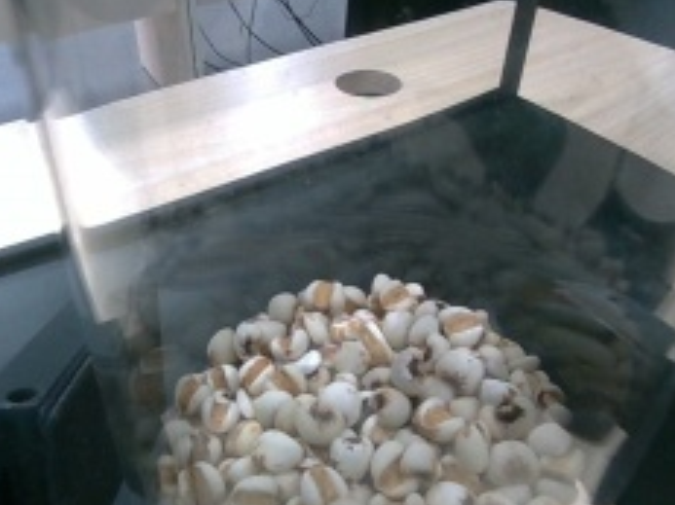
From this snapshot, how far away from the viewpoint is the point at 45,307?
242mm

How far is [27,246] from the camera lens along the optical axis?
264 mm

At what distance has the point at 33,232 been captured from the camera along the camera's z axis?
0.30 m

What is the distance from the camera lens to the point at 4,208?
12.63 inches

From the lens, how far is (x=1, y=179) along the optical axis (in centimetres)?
34.5

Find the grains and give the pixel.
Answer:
(360, 436)

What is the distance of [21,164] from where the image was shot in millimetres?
357

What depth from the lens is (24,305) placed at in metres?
0.24
